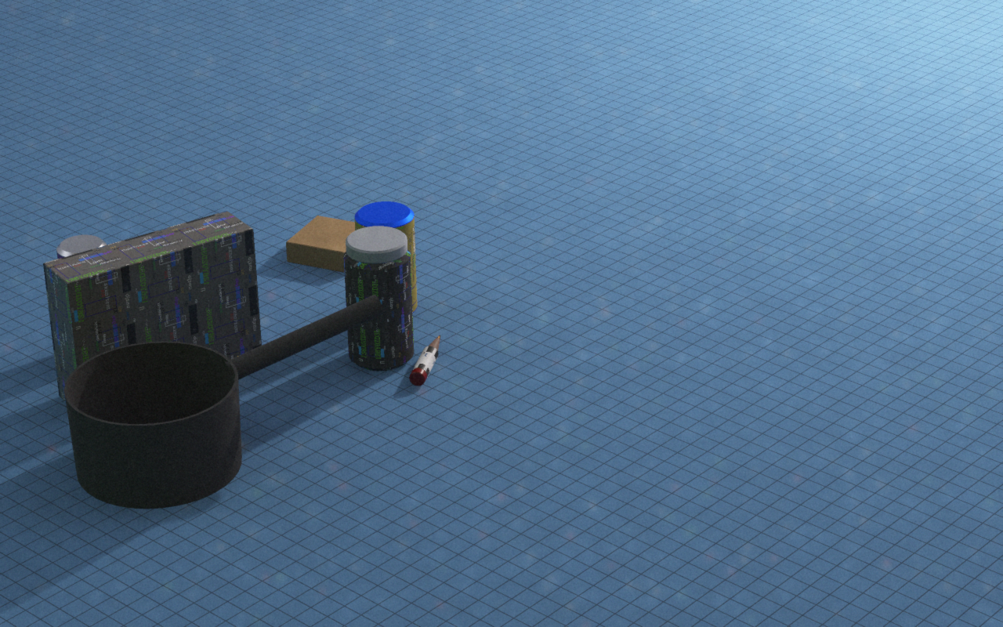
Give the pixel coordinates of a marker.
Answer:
(425, 363)

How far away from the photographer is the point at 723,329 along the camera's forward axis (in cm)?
248.0

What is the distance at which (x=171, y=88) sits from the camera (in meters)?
3.145

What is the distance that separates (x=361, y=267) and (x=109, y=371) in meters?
0.285

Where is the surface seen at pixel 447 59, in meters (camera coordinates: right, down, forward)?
(-0.079, -0.367, 3.228)

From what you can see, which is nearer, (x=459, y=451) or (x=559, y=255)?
(x=459, y=451)

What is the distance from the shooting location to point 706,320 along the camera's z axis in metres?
2.501

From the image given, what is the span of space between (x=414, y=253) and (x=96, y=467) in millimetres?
491

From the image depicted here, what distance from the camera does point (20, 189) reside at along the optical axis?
2.843 m

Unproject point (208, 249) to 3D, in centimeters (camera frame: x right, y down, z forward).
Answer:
(-30.7, -6.7, 233.6)

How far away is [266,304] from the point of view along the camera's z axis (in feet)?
8.363

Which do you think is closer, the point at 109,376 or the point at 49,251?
the point at 109,376

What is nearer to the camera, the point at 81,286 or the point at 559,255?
the point at 81,286

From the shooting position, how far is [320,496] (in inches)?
85.95

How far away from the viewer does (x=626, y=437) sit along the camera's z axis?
7.463 feet

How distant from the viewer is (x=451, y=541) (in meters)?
2.110

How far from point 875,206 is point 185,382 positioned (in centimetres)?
94.2

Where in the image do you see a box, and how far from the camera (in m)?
(320, 244), 2.626 m
